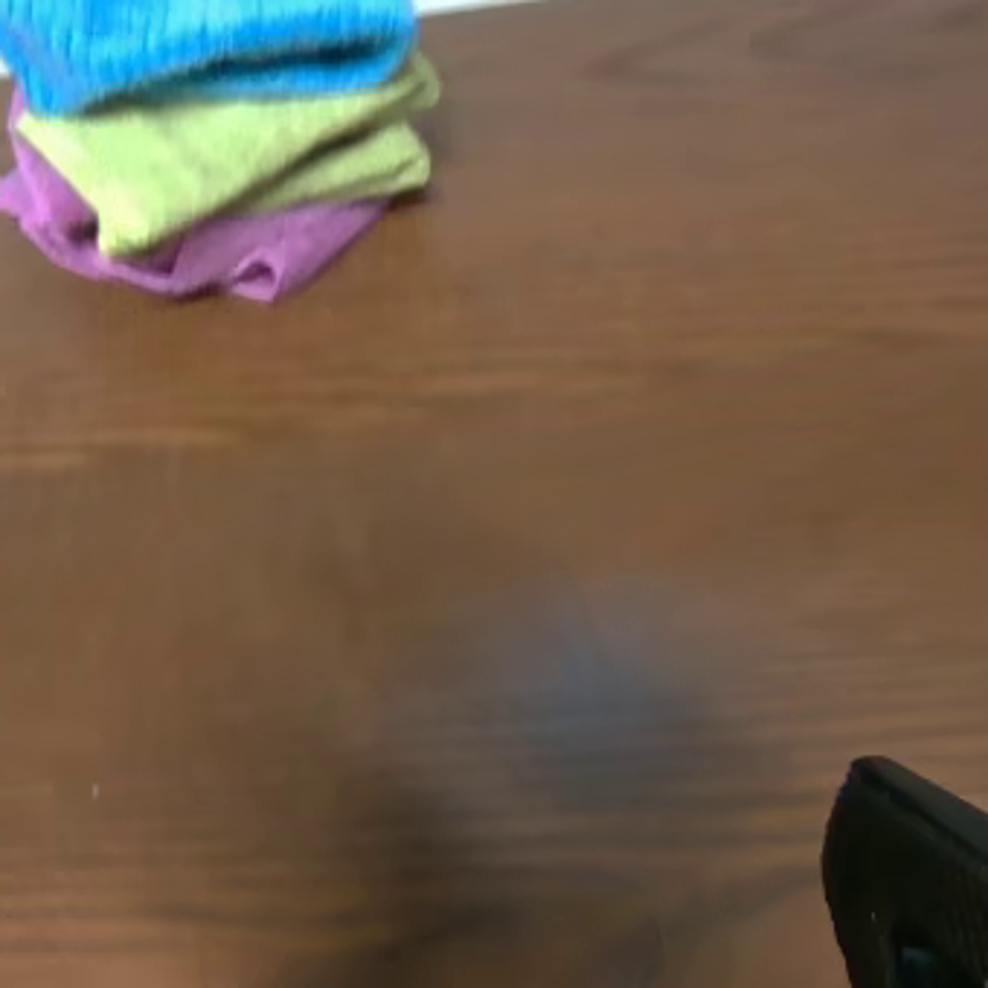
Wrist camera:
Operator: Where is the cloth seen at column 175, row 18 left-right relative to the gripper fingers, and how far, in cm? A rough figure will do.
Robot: 8 cm to the left
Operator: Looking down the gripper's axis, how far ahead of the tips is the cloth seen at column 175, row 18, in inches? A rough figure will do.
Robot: 13 in
